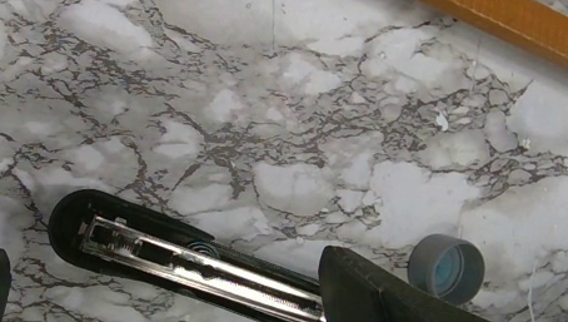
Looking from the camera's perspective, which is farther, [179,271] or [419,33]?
[419,33]

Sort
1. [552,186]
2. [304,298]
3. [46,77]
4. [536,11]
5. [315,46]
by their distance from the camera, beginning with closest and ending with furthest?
[46,77], [304,298], [315,46], [536,11], [552,186]

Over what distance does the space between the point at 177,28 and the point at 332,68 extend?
0.072 metres

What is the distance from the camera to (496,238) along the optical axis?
298mm

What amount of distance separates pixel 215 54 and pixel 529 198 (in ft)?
0.616

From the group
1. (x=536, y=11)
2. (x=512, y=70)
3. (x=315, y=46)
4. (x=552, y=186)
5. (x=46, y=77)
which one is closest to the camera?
(x=46, y=77)

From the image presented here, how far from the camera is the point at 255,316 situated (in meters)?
0.210

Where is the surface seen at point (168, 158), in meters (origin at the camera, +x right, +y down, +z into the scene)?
(-0.047, -0.001, 0.214)

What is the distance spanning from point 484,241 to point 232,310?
151mm

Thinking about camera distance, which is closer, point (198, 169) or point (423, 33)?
point (198, 169)

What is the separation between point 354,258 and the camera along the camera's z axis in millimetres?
136

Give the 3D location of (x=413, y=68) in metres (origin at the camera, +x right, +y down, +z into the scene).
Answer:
(0.058, -0.042, 0.265)

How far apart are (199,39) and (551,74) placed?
190mm

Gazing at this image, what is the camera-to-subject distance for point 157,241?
0.188 m

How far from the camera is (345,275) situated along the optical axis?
5.14 inches

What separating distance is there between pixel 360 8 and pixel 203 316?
5.93 inches

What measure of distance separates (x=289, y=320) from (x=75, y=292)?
8.6 centimetres

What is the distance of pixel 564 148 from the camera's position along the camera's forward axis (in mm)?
315

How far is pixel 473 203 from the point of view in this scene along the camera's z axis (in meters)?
0.289

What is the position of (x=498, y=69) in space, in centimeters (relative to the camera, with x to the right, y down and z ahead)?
(10.3, -4.4, 28.9)

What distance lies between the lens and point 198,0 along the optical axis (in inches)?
8.48

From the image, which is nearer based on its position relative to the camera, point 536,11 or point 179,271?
point 179,271

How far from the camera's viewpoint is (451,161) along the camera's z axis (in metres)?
0.280
